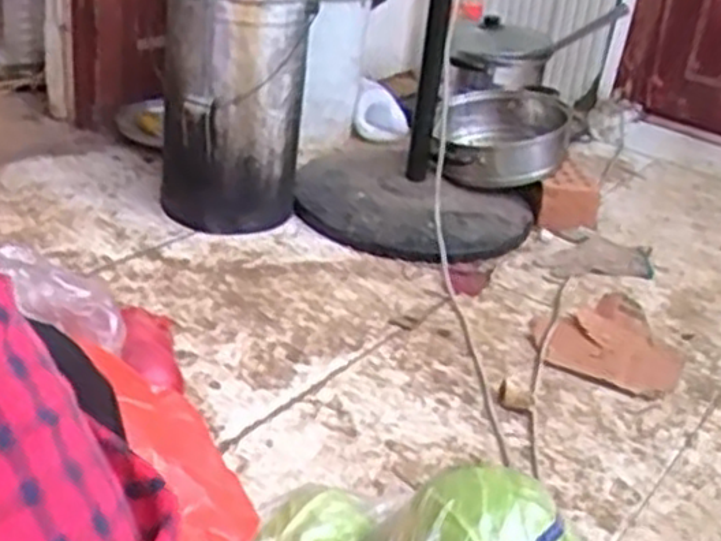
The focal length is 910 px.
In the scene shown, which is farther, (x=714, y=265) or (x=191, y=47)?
(x=714, y=265)

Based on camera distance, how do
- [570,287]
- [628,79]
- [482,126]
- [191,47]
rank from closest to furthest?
[191,47] → [570,287] → [482,126] → [628,79]

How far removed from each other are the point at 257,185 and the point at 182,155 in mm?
118

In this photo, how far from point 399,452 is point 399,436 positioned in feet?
0.080

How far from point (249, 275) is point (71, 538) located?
1072 millimetres

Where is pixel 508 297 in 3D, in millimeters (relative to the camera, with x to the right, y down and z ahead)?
(217, 39, 1334)

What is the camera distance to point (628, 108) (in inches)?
73.98

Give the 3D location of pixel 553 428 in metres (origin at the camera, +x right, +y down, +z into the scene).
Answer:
(0.228, 0.186, 1.079)

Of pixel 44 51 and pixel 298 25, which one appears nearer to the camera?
pixel 298 25

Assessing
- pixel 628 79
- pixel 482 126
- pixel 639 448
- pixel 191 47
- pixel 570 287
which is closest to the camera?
pixel 639 448

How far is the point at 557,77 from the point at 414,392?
3.065 ft

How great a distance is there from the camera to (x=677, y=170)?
1.750 meters

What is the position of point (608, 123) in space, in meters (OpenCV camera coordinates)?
(0.515, -0.305, 1.878)

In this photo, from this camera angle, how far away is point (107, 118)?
62.98 inches

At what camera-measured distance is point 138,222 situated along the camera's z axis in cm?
139.4

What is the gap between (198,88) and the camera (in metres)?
1.255

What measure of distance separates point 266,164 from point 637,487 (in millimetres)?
691

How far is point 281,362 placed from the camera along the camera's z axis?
3.713 ft

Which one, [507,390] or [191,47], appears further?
[191,47]

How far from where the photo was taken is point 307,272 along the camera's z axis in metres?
1.331

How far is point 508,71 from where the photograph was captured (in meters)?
1.624

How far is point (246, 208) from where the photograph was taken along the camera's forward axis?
1.379m

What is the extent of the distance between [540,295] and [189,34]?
2.026 ft
